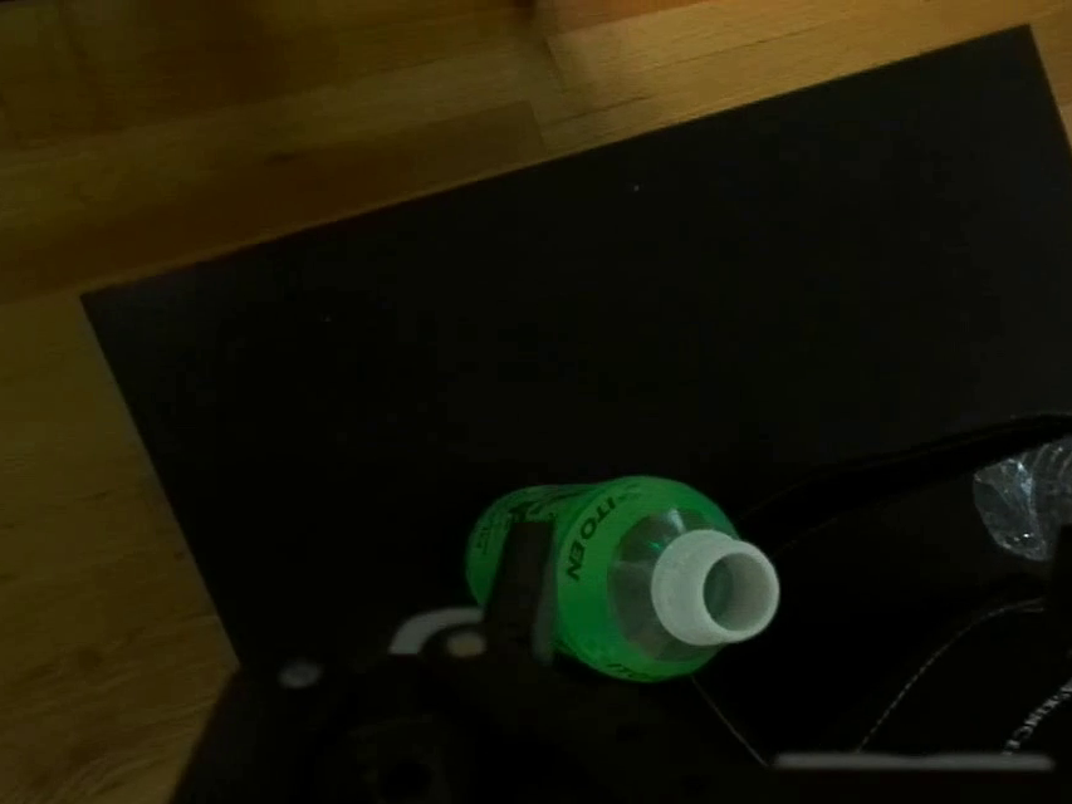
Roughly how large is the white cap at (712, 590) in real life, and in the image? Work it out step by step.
Actual size ≈ 3.4 cm
Edge pixels: (653, 571), (775, 611)
Apparent size = √((775 - 653)² + (611 - 571)²) = 128 px
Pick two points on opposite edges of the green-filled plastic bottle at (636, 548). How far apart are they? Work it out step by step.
Actual size ≈ 6.2 cm
Edge pixels: (573, 656), (675, 482)
Apparent size = √((675 - 573)² + (656 - 482)²) = 202 px
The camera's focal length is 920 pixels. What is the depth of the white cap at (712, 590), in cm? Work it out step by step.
Distance from the camera = focal length · actual size / apparent size = 920 · 3.4 / 128 = 24.4 cm
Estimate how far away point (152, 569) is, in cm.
78.0
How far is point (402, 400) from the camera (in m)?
0.422
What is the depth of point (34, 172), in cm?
76.4
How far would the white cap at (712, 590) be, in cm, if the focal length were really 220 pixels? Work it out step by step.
Distance from the camera = focal length · actual size / apparent size = 220 · 3.4 / 128 = 5.8 cm
